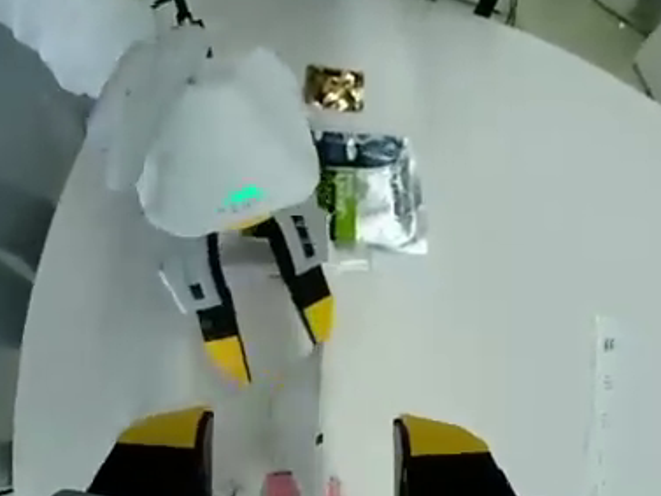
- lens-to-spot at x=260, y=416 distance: 26.3 centimeters
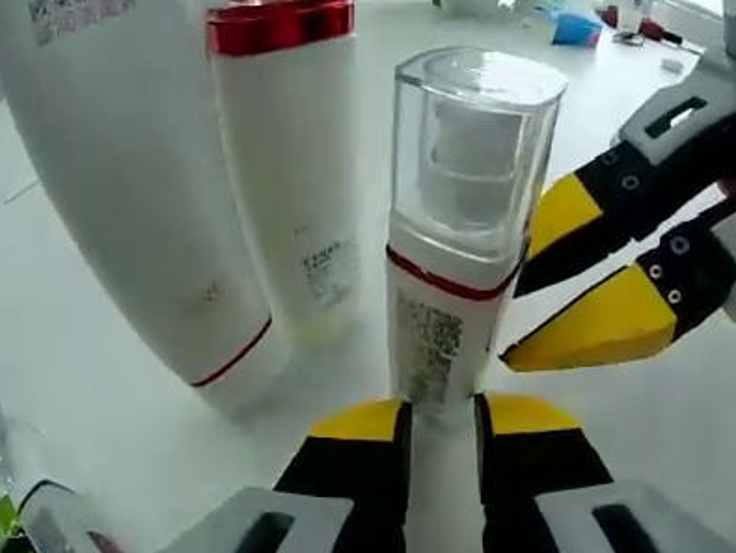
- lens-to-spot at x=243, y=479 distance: 12.7 centimeters
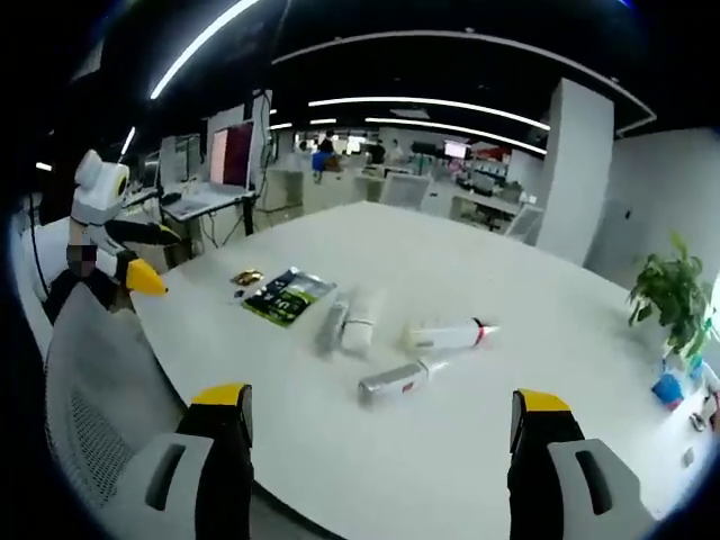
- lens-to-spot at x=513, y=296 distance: 51.8 centimeters
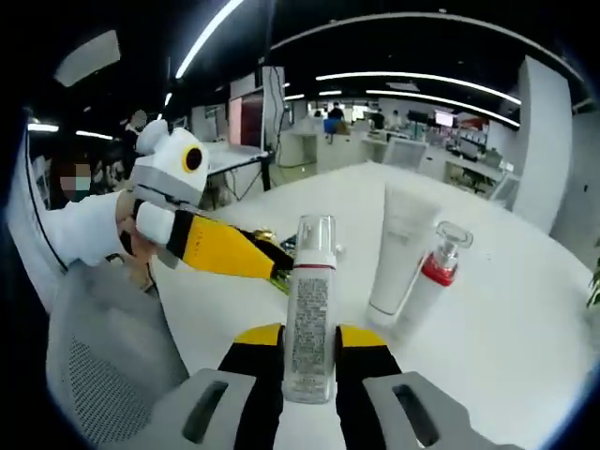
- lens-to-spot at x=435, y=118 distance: 366.9 centimeters
